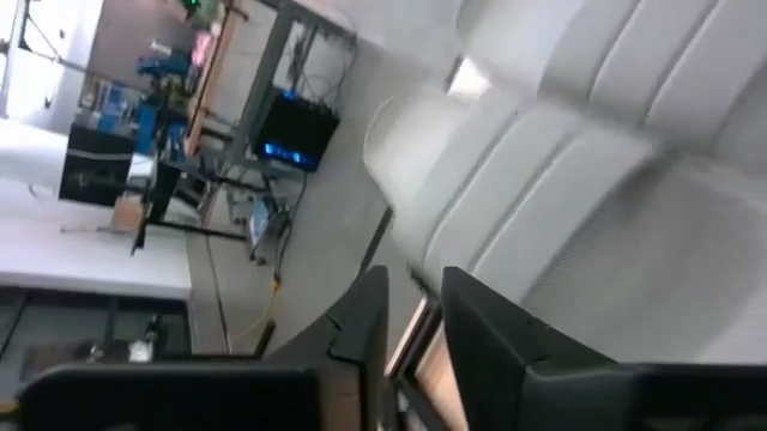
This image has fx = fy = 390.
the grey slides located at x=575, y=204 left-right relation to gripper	Right
